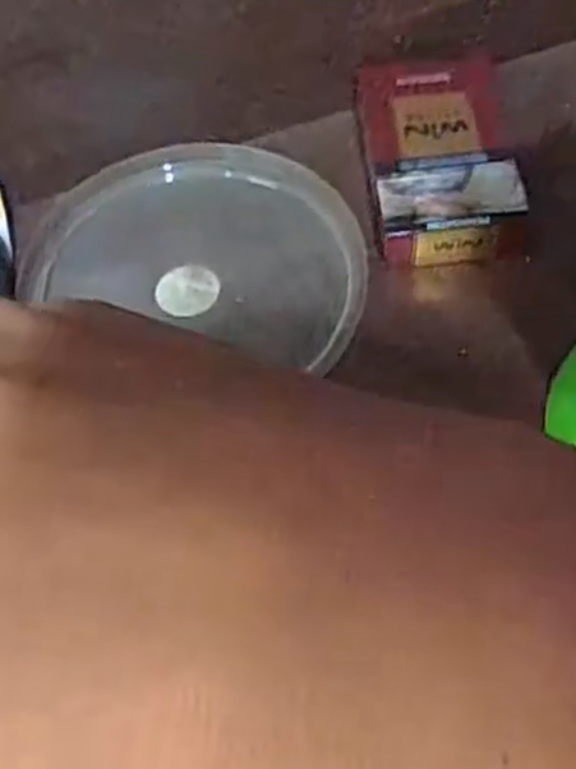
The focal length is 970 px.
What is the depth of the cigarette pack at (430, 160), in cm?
40.0
